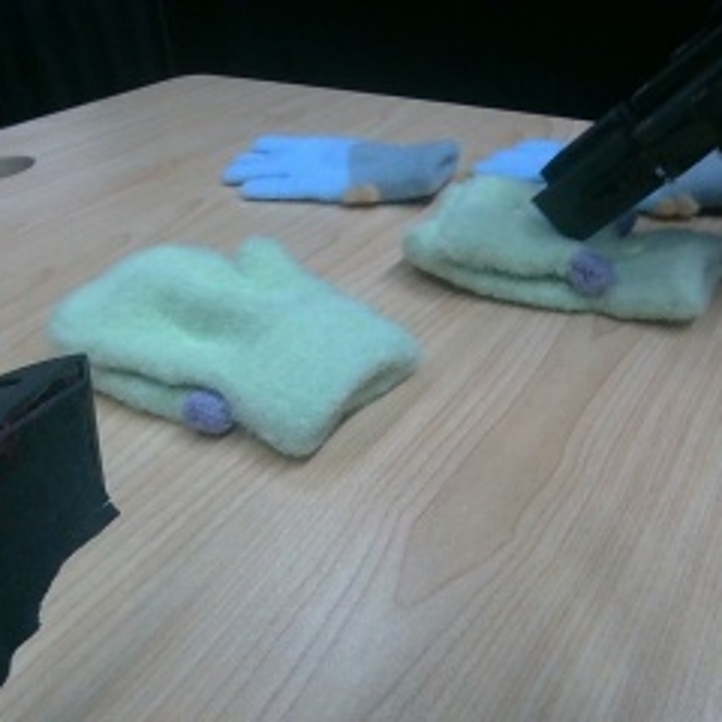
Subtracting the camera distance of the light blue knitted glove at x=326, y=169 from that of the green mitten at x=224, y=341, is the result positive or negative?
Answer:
Negative
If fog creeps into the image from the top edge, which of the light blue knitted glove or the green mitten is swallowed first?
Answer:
The light blue knitted glove
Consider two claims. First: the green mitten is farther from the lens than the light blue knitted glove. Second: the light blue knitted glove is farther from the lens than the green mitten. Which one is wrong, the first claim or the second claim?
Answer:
The first claim
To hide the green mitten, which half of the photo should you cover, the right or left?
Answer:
Left
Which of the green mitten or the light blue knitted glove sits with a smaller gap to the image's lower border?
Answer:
The green mitten
